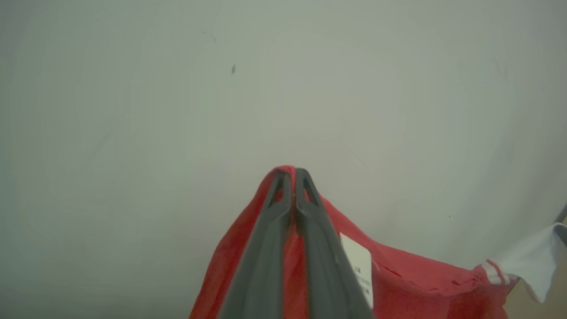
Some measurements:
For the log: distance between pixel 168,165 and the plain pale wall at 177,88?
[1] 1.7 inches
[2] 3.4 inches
[2]
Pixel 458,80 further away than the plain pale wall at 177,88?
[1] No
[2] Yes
[2]
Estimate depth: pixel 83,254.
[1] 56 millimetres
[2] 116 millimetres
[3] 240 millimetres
[3]
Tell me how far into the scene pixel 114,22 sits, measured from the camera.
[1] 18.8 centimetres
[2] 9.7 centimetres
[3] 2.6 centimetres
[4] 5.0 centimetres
[1]
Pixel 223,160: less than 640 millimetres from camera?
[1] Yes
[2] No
[1]
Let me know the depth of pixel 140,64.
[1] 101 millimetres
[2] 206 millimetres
[2]
